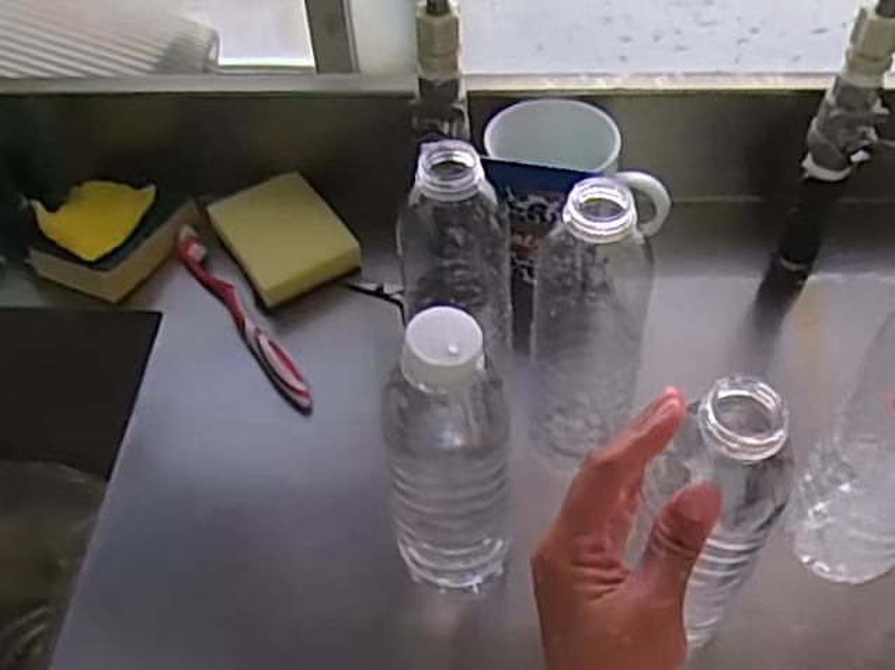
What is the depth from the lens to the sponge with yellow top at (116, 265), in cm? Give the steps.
Opposite edges: (34, 271), (199, 215)
Physical span across the line of sight ≈ 13.0 cm
Apparent span = √((199 − 34)² + (271 − 215)²) = 174 px
Focal length ≈ 920 px
Depth = focal length × physical span ÷ apparent span = 920 × 13.0 ÷ 174 = 68.7 cm
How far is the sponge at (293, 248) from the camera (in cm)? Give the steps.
Opposite edges: (235, 259), (335, 212)
Physical span across the line of sight ≈ 8.1 cm
Apparent span = √((335 − 235)² + (259 − 212)²) = 110 px
Depth = focal length × physical span ÷ apparent span = 920 × 8.1 ÷ 110 = 67.7 cm
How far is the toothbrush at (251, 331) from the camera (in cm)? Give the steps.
Opposite edges: (179, 233), (311, 412)
Physical span across the line of sight ≈ 15.5 cm
Apparent span = √((311 − 179)² + (412 − 233)²) = 222 px
Depth = focal length × physical span ÷ apparent span = 920 × 15.5 ÷ 222 = 64.2 cm
